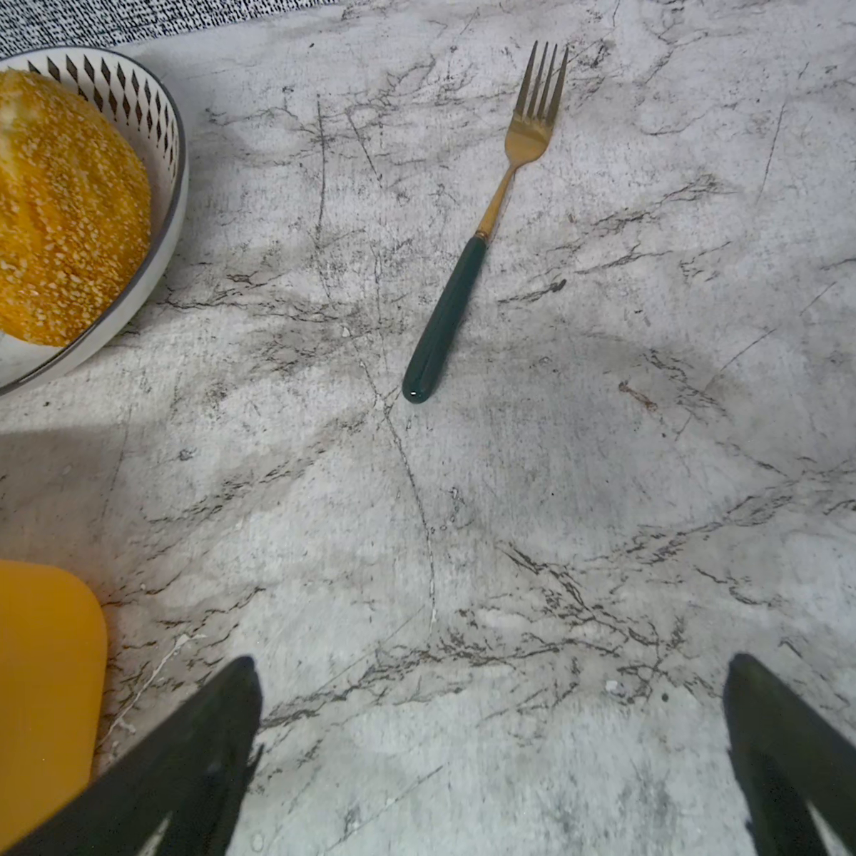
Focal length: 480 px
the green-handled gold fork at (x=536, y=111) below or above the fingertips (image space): above
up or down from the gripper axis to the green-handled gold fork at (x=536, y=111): up
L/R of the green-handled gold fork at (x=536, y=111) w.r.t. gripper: right
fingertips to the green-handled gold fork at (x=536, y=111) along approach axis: 9.7in
